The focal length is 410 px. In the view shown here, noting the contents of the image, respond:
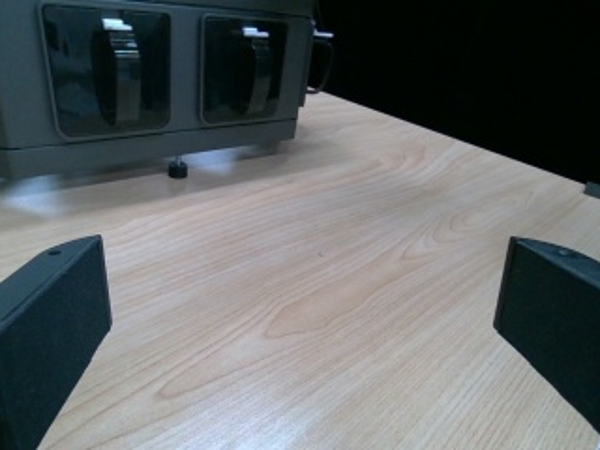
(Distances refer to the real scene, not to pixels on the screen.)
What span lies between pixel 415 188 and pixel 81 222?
30.7cm

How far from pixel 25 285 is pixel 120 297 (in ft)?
0.499

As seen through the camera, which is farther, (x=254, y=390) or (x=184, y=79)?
(x=184, y=79)

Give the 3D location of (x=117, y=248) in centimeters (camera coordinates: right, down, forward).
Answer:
(-11.4, 1.5, 24.4)

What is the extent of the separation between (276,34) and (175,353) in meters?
0.277

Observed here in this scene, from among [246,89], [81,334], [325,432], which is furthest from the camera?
[246,89]

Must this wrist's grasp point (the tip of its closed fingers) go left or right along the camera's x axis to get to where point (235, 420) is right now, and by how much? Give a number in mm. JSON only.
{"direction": "left", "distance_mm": 26}

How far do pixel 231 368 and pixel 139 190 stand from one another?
189 mm

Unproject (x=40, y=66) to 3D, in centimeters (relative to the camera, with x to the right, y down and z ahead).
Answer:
(-16.4, -10.0, 24.0)

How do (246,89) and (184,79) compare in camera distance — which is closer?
(184,79)

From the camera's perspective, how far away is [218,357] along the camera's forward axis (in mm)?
187

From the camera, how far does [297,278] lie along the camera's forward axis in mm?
252

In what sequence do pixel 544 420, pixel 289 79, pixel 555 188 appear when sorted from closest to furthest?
1. pixel 544 420
2. pixel 289 79
3. pixel 555 188

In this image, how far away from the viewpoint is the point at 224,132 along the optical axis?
1.174ft

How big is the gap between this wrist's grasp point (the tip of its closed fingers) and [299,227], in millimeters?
194

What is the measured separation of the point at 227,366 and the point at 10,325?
0.445ft

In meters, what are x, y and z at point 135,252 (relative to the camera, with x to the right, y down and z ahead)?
(-0.102, 0.017, 0.243)

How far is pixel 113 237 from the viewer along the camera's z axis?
255mm

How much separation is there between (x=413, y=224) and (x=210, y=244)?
17.4cm

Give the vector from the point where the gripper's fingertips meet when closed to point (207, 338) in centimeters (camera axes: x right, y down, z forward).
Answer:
(-4.6, 4.9, 8.2)

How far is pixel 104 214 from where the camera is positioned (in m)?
0.275

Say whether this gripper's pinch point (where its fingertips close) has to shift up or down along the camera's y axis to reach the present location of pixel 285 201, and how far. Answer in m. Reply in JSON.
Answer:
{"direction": "up", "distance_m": 0.026}

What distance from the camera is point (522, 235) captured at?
36.3 cm

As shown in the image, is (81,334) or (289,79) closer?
(81,334)

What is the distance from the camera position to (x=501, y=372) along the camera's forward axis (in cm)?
21.6

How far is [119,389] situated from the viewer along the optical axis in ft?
0.527

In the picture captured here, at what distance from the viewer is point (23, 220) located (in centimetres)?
25.1
